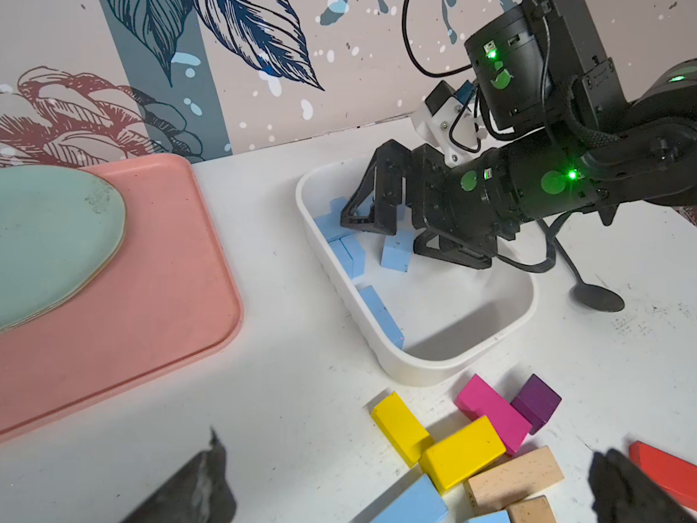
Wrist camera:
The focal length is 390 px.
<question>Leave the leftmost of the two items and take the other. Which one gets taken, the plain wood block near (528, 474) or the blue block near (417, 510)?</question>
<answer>The plain wood block</answer>
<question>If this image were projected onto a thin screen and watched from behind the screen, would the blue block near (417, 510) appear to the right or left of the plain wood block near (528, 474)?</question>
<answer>Right</answer>
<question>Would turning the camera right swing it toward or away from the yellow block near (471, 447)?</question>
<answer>Toward</answer>
